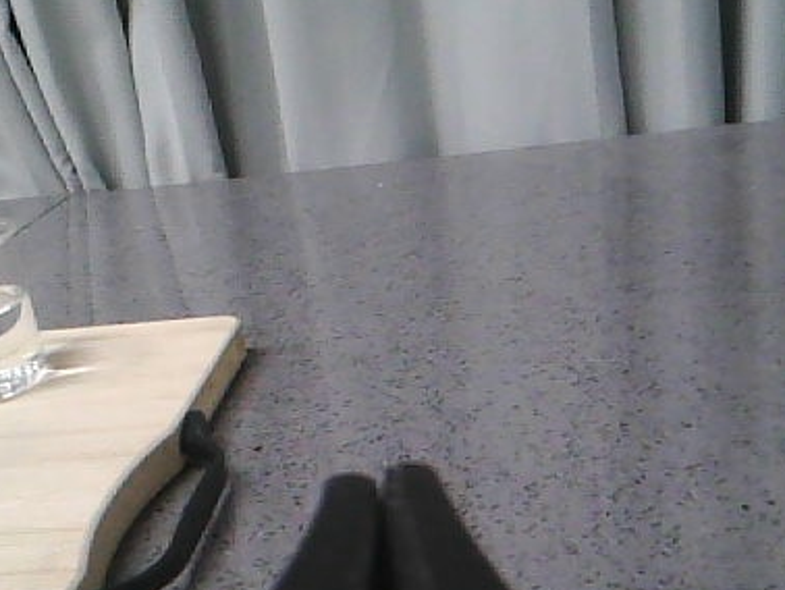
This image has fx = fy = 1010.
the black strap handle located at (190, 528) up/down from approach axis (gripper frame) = 10 centimetres down
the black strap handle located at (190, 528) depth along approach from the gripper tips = 15 centimetres
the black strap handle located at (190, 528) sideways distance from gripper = 6 centimetres left
